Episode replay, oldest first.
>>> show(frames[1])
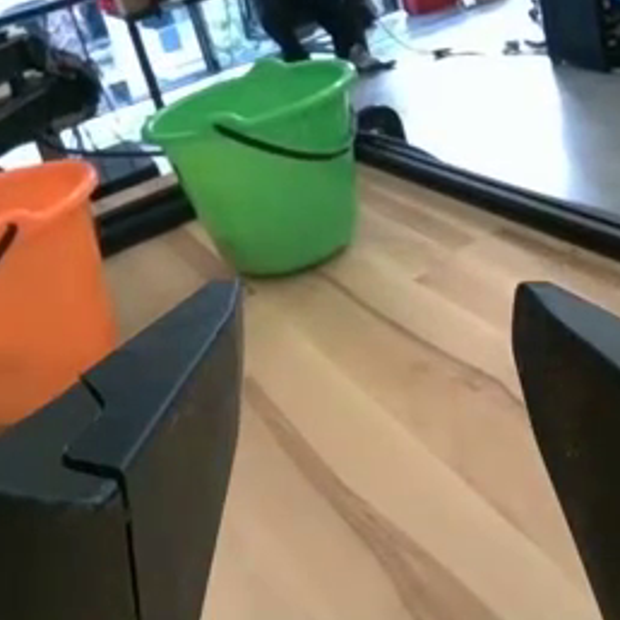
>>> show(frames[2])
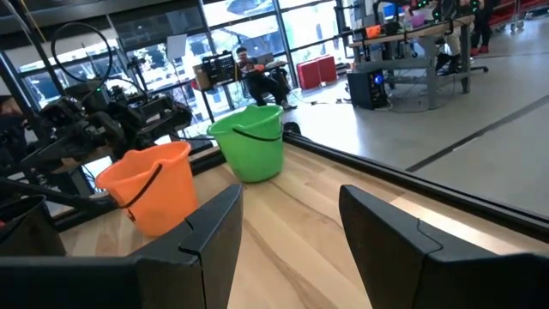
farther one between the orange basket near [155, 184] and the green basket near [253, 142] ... the green basket
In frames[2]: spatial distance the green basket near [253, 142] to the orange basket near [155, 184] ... 19.0cm
